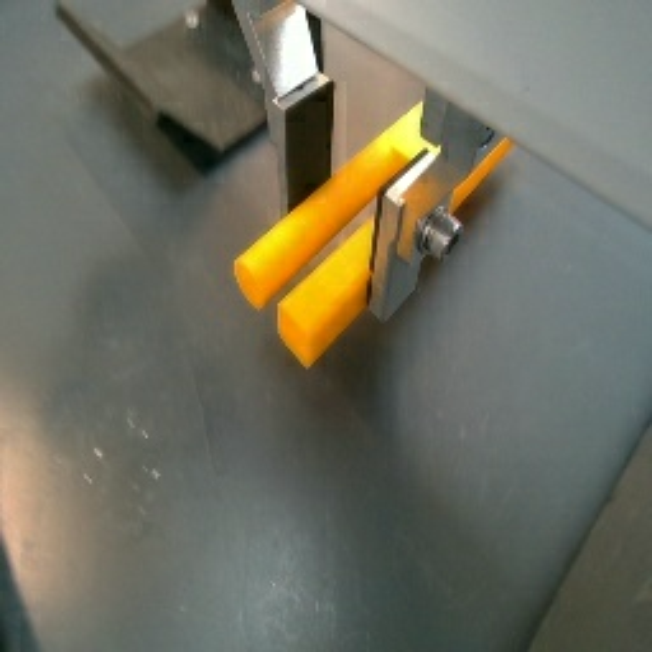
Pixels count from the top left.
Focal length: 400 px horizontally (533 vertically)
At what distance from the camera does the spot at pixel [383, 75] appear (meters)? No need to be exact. ~0.25 m.
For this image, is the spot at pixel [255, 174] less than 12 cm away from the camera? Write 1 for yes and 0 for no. 0
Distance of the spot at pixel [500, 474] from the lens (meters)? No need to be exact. ~0.14 m.
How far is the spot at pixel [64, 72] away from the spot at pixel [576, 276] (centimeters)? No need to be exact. ~33 cm.
